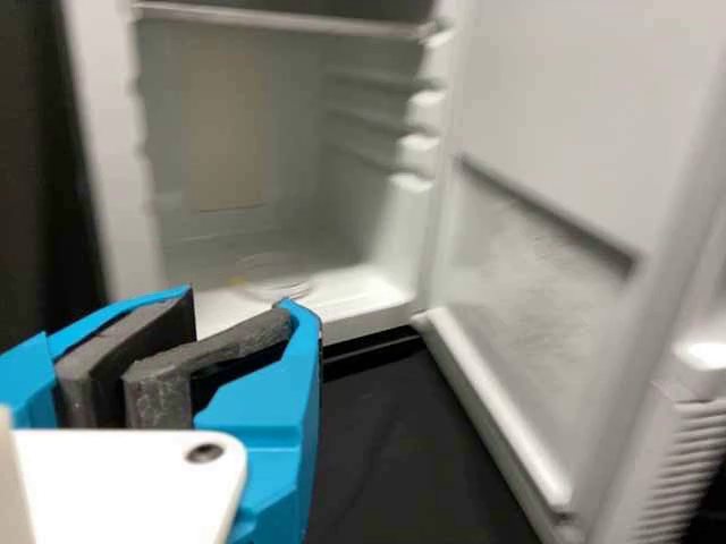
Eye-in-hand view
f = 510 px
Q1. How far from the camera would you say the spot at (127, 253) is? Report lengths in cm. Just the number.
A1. 32.8

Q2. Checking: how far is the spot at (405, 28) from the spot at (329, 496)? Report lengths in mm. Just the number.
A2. 342

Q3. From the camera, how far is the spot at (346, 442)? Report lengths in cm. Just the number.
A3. 41.9

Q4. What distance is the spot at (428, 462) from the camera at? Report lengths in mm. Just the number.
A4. 407

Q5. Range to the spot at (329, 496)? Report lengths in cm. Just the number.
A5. 38.1

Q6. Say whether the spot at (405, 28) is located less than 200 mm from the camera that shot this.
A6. No

